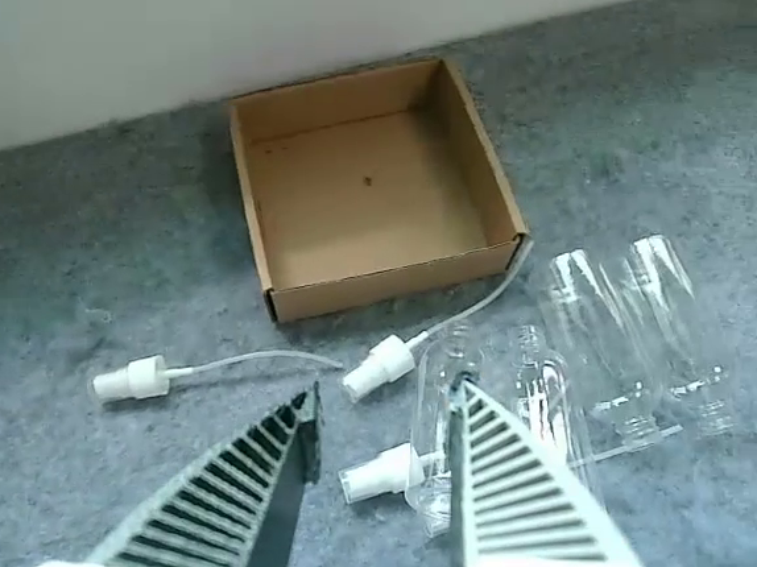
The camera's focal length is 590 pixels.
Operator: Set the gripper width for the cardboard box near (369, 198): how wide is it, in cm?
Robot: 15.6 centimetres
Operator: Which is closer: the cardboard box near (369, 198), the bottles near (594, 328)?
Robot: the bottles
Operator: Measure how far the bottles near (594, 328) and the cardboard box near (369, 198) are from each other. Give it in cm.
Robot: 16.6 centimetres
